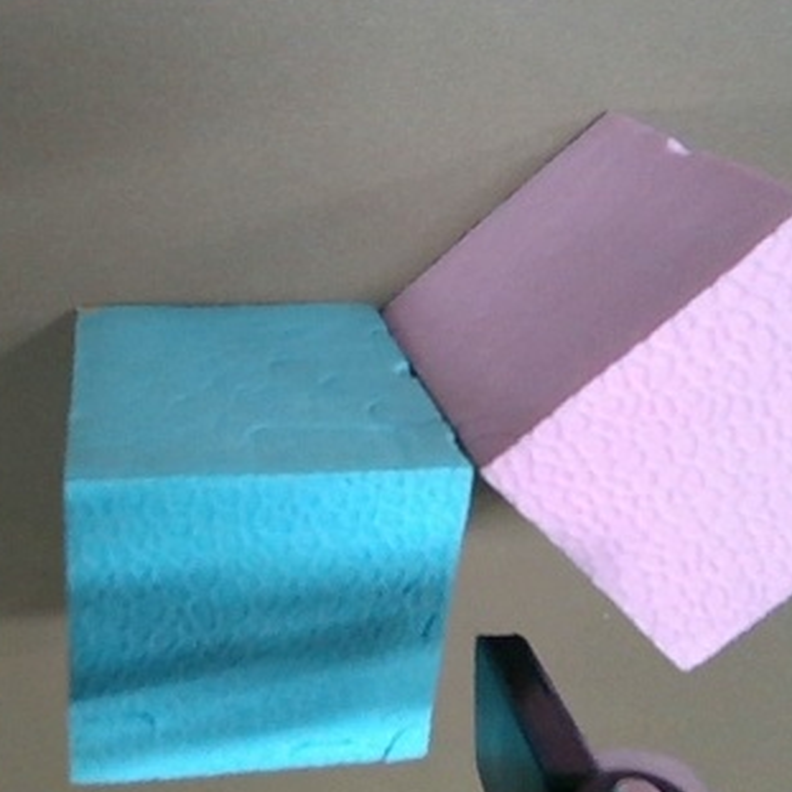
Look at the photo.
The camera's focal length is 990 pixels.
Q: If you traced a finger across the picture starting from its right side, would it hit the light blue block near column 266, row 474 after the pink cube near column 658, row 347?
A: yes
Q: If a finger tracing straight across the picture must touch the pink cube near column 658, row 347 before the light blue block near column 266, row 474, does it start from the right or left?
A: right
